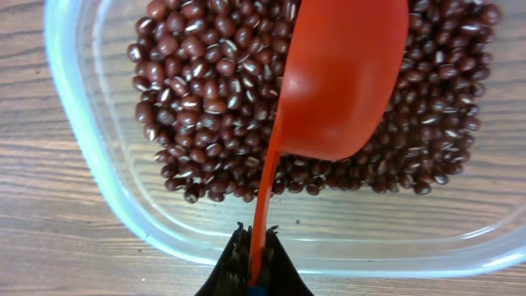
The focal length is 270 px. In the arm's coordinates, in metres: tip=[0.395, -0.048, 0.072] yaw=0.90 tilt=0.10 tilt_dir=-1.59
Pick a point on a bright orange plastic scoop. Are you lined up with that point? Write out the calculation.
Bright orange plastic scoop: pixel (343, 60)
Going straight down, the gripper lands at: (267, 184)
Error right in the image ≈ 0.025 m
Error up in the image ≈ 0.059 m
Image right, in the arm's axes = (cos(yaw), sin(yaw)) = (cos(0.90), sin(0.90)) = (0.622, 0.783)
Image up, in the arm's axes = (-sin(yaw), cos(yaw)) = (-0.783, 0.622)
Move = error right × image right + error up × image up = 0.025 × (0.622, 0.783) + 0.059 × (-0.783, 0.622) = (-0.031, 0.056) m
Target = tip + move = (0.395, -0.048) + (-0.031, 0.056) = (0.364, 0.008) m
Length of the move = √((-0.031)² + 0.056²) = 0.064 m
Lined up (within 0.02 m)? 0.064 ≥ 0.02, so no
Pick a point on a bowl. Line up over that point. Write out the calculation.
Bowl: pixel (448, 233)
Going straight down, the gripper lands at: (267, 184)
Error right in the image ≈ 0.122 m
Error up in the image ≈ -0.062 m
Image right, in the arm's axes = (cos(yaw), sin(yaw)) = (cos(0.90), sin(0.90)) = (0.622, 0.783)
Image up, in the arm's axes = (-sin(yaw), cos(yaw)) = (-0.783, 0.622)
Move = error right × image right + error up × image up = 0.122 × (0.622, 0.783) + (-0.062) × (-0.783, 0.622) = (0.124, 0.057) m
Target = tip + move = (0.395, -0.048) + (0.124, 0.057) = (0.519, 0.009) m
Length of the move = √(0.124² + 0.057²) = 0.136 m
Already lined up (within 0.02 m)? 0.136 ≥ 0.02, so no
